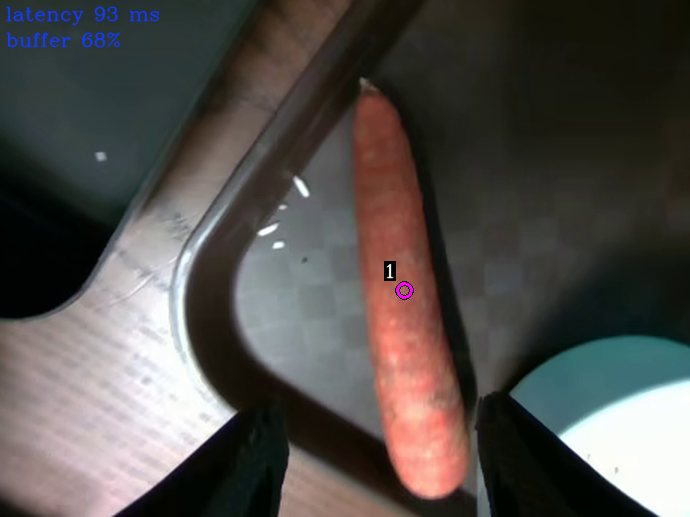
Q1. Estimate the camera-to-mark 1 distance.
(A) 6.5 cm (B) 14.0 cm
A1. (B) 14.0 cm

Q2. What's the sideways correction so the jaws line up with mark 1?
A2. right by 0.9 cm

